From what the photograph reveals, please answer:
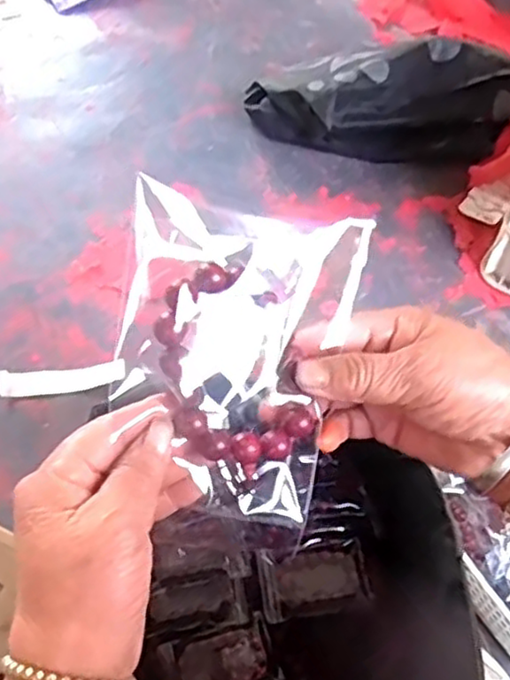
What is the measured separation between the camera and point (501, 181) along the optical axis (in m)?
1.172

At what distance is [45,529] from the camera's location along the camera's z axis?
25.8 cm

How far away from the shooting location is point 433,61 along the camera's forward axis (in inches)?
47.78

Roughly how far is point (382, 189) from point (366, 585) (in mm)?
709

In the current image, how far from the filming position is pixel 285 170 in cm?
124.7

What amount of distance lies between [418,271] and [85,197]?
0.554m

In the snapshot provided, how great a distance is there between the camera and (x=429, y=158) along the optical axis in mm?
1227

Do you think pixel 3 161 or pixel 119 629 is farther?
pixel 3 161

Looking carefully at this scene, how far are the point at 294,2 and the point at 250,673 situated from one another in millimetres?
1324

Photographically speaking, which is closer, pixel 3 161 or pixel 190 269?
pixel 190 269

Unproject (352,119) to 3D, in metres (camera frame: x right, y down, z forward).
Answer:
(0.160, -0.361, 1.189)

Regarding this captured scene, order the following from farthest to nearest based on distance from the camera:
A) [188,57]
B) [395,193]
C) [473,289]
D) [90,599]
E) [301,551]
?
[188,57], [395,193], [473,289], [301,551], [90,599]

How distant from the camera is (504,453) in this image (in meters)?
0.318

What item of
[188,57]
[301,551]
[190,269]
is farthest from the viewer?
[188,57]

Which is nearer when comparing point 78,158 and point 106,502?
point 106,502

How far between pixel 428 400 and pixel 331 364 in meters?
0.045

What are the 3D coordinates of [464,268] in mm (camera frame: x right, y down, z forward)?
(320, -107, 1094)

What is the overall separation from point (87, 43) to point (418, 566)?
119.8 centimetres

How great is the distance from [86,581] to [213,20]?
1439 mm

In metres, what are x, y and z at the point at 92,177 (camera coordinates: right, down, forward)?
(-0.280, -0.277, 1.209)

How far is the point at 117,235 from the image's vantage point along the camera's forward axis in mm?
1108

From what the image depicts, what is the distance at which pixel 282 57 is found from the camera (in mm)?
1422

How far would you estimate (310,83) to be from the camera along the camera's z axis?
112.3cm
